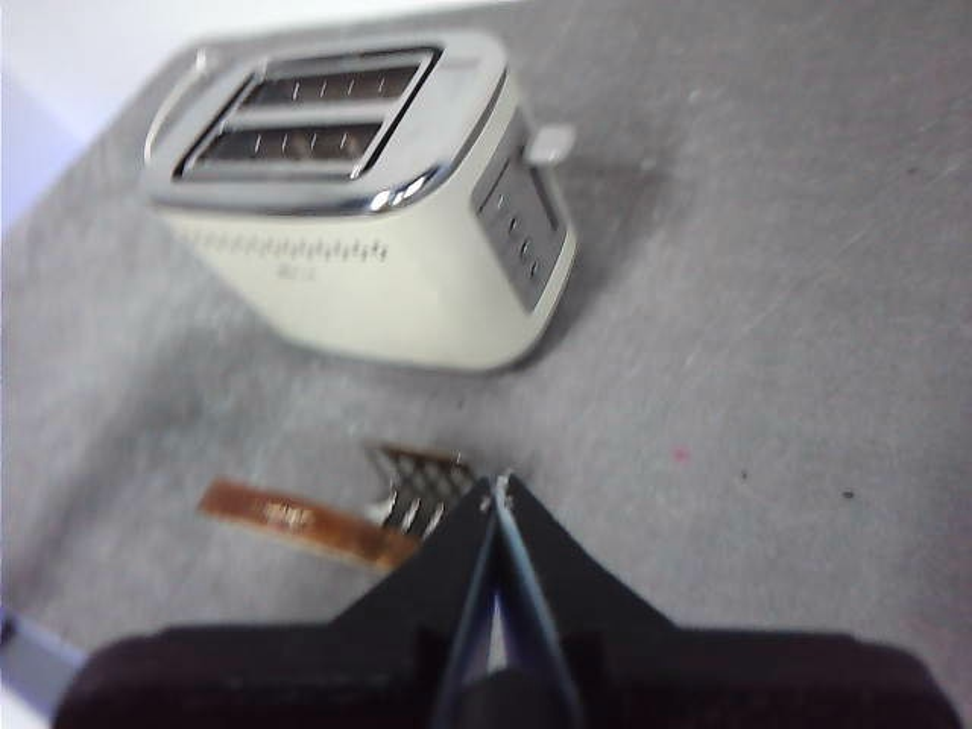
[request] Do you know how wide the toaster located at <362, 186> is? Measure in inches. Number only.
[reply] 10.3
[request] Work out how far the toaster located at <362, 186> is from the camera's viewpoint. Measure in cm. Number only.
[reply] 35.8
